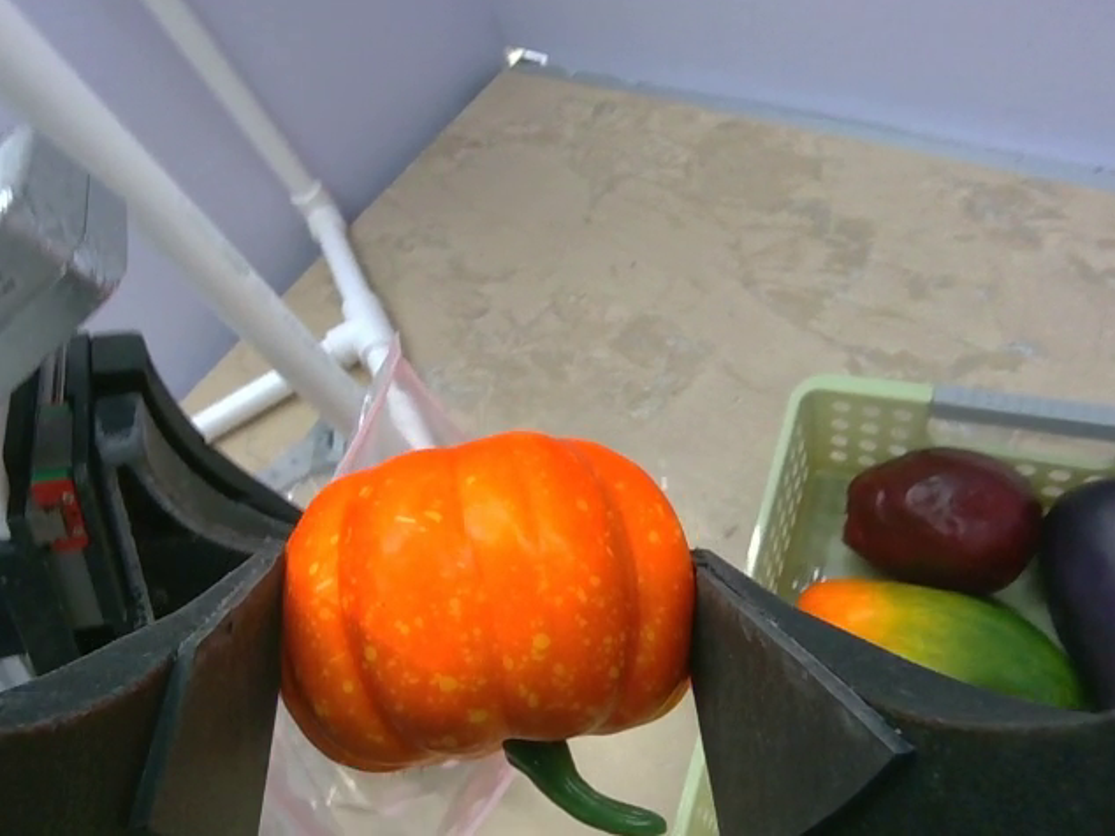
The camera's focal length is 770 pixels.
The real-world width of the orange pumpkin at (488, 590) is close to 5 centimeters.
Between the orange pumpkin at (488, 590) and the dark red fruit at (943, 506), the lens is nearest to the orange pumpkin.
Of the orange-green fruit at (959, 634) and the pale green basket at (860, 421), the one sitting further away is the pale green basket.
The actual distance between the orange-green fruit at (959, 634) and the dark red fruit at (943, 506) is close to 6 centimeters.
